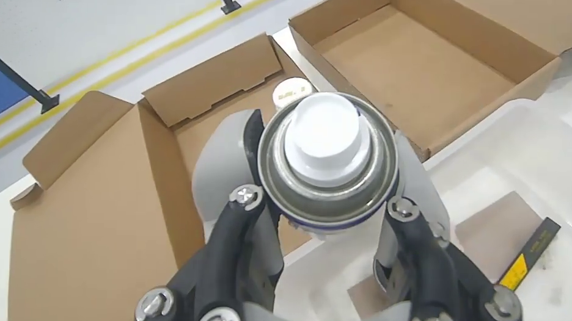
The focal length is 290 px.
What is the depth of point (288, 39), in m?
0.543
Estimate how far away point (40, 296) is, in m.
0.326
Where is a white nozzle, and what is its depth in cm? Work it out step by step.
Position in the image: (327, 135)
Edge pixels: (327, 93), (327, 186)
Size in the image = 186 - 93 = 93 px
Real size ~ 3.1 cm
Distance from the camera = focal length * real size / size in the image = 290 * 3.1 / 93 = 9.7 cm
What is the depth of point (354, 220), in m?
0.101
